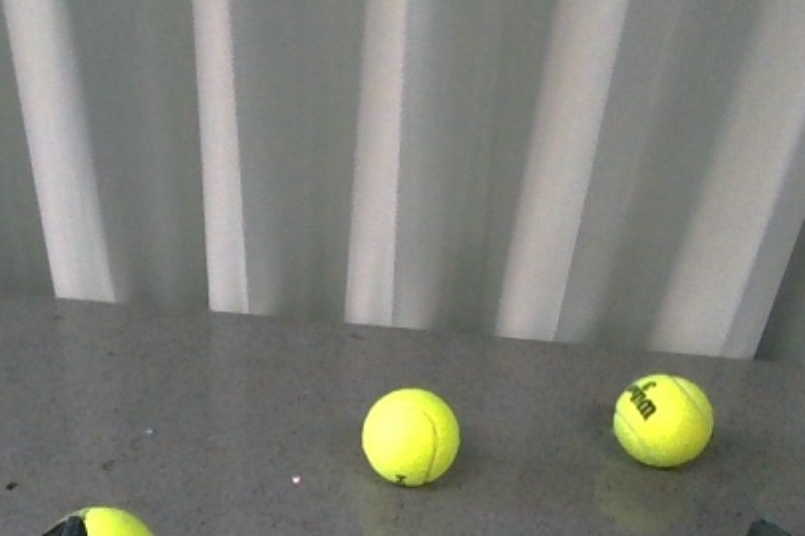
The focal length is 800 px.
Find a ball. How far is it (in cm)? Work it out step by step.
Pixel: (408, 429)
Endpoints: (362, 436), (460, 436)
Size in pixels = 460 − 362 = 98 px
Real size ≈ 6.6 cm
Distance = focal length × real size / size in pixels = 800 × 6.6 / 98 = 53.9 cm
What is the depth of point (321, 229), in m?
0.723
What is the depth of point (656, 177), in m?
0.674
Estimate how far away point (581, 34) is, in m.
0.612
